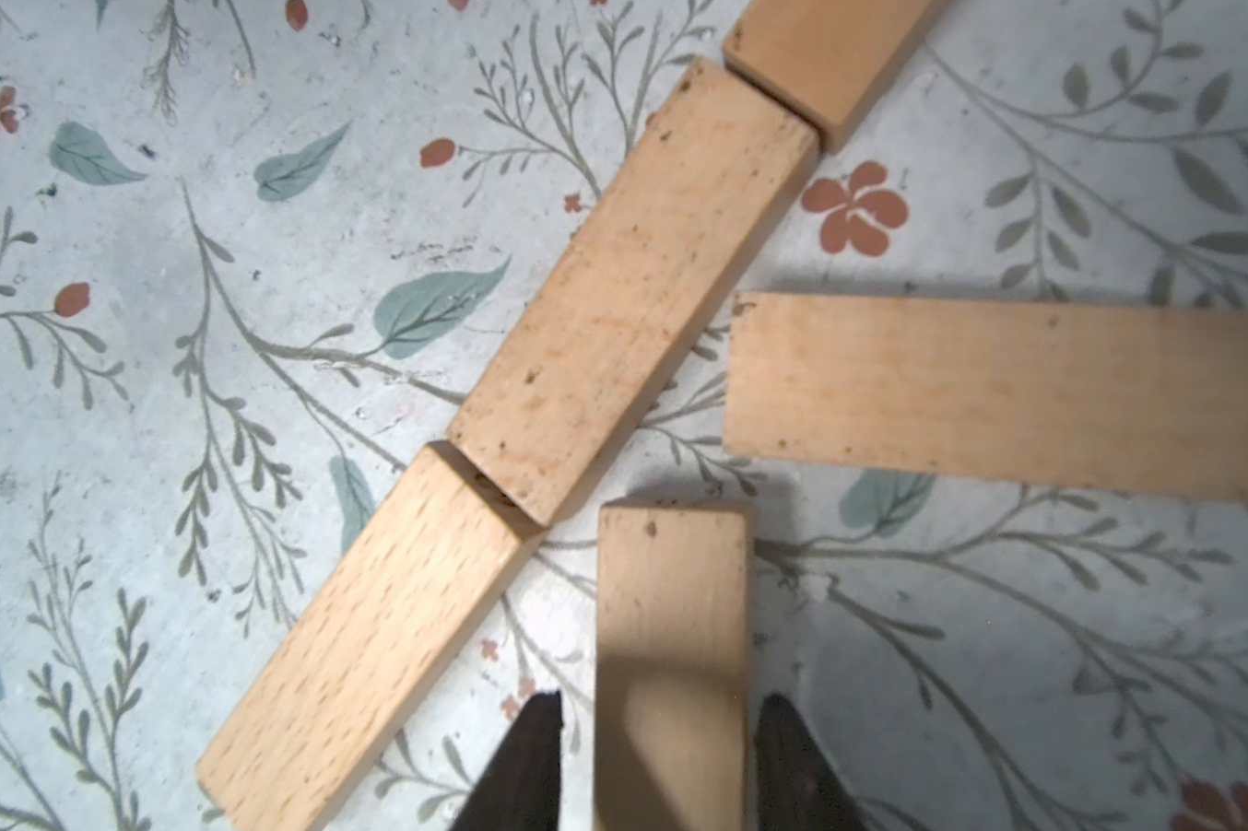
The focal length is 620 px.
<question>Once the picture is given a quarter turn to the right, is the angled tan block near (441, 547) positioned lower or higher than the plain tan block near (718, 168)?
a. higher
b. lower</question>
<answer>a</answer>
<question>Using the usual image convention with the origin at the top-left corner, which has a greater row index: the plain tan block near (718, 168) or the angled tan block near (441, 547)?
a. the plain tan block
b. the angled tan block</question>
<answer>b</answer>
<question>To tow the plain tan block near (718, 168) farther from the angled tan block near (441, 547), which way should the robot drag it, left or right?
a. left
b. right</question>
<answer>b</answer>
